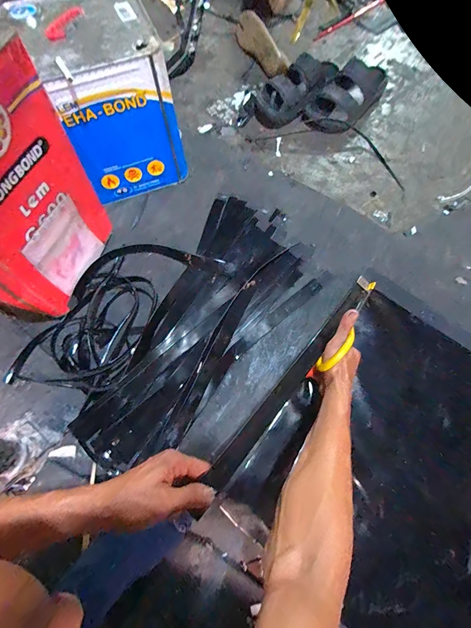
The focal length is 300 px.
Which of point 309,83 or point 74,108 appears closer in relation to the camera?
point 74,108

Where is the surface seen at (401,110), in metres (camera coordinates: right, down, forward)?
(0.443, -0.542, 0.812)

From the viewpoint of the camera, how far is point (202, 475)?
0.351 metres

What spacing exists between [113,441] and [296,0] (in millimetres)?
1353

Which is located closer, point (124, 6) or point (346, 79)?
point (124, 6)

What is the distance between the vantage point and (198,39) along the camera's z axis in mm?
895

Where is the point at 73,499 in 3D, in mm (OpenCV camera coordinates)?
(-159, 182, 299)

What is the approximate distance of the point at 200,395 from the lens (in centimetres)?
55.9

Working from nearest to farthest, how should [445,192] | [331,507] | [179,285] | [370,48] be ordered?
1. [331,507]
2. [179,285]
3. [445,192]
4. [370,48]

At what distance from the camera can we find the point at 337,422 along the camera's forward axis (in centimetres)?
41.6

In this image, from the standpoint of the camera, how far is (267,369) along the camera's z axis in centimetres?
58.5

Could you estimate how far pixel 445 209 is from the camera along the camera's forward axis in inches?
28.08

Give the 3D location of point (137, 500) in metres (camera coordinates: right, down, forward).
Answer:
(-0.098, 0.188, 0.306)

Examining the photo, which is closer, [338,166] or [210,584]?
[210,584]

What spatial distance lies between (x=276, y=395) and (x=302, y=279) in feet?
0.785

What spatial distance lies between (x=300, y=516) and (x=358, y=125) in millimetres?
873

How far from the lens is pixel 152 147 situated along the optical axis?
60.5cm

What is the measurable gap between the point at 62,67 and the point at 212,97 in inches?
18.20

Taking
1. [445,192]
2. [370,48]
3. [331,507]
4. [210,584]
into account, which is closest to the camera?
[331,507]

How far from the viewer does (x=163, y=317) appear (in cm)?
58.9

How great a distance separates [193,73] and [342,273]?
0.701 metres

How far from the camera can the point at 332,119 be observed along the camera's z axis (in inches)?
30.46

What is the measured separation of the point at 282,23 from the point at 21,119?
90.0cm
